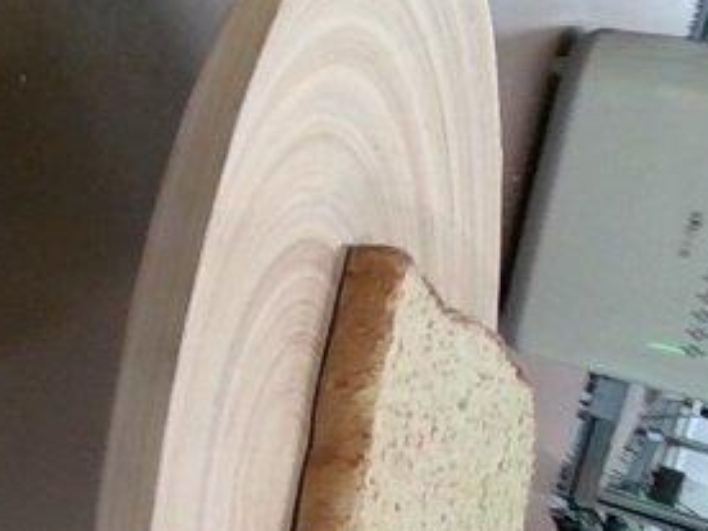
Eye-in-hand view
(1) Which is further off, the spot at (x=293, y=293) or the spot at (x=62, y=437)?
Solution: The spot at (x=62, y=437).
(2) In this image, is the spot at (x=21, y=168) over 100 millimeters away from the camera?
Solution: Yep.
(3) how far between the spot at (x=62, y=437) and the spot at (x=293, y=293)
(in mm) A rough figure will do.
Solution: 113 millimeters.
